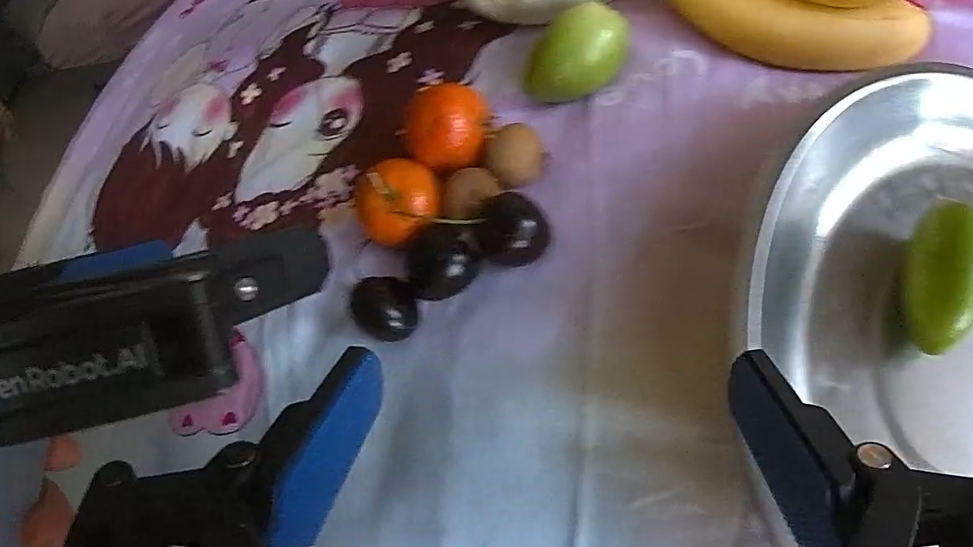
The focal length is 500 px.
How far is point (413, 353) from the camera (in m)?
0.18
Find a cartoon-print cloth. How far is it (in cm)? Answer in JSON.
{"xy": [543, 522], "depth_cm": 14.2}
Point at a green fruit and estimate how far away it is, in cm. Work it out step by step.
Location: (580, 52)
Endpoints: (544, 31), (610, 81)
Span in pixels = √((610 − 544)² + (81 − 31)²) = 83 px
Actual span ≈ 3.7 cm
Distance = focal length × actual span ÷ span in pixels = 500 × 3.7 ÷ 83 = 22.3 cm
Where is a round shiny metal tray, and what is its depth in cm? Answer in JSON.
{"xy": [916, 136], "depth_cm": 17.4}
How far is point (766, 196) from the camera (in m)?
0.15
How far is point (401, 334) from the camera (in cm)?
17.9
